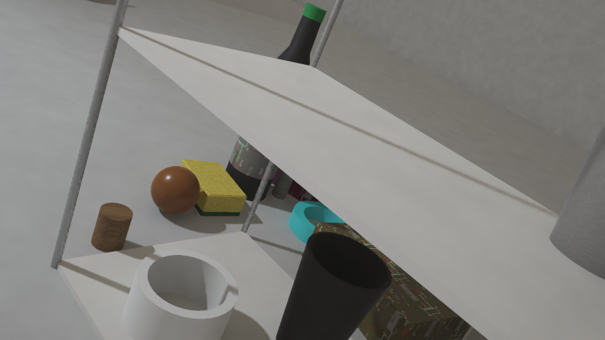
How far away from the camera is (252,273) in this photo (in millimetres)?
583

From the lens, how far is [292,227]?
2.380ft

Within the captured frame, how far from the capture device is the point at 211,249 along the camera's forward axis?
1.943 feet

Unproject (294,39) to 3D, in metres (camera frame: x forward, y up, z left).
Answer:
(0.690, 0.184, 0.011)

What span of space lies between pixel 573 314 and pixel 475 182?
6.48 inches

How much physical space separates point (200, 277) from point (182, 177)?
0.163 metres

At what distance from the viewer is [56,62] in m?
0.953

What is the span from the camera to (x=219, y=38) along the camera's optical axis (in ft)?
5.867

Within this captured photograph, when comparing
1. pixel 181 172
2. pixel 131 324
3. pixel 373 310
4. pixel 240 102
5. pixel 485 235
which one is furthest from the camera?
pixel 181 172

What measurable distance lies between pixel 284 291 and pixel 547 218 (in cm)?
30.6

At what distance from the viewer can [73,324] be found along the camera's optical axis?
0.425 metres

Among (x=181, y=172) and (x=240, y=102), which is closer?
(x=240, y=102)

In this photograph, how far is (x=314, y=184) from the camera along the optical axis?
0.261 m

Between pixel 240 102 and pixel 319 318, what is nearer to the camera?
pixel 240 102

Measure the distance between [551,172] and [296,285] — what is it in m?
1.902

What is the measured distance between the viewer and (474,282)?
229mm

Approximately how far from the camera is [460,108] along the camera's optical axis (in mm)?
2707

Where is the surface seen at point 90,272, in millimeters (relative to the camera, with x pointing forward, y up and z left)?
(480, -100, 208)

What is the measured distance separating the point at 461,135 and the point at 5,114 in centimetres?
166.5

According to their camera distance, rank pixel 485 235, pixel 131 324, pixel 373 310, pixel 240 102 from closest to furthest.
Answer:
1. pixel 485 235
2. pixel 240 102
3. pixel 131 324
4. pixel 373 310

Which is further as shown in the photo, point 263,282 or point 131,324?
point 263,282

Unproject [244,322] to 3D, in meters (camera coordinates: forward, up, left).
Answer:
(0.503, -0.156, 0.060)

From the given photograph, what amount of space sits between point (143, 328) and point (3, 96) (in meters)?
0.517
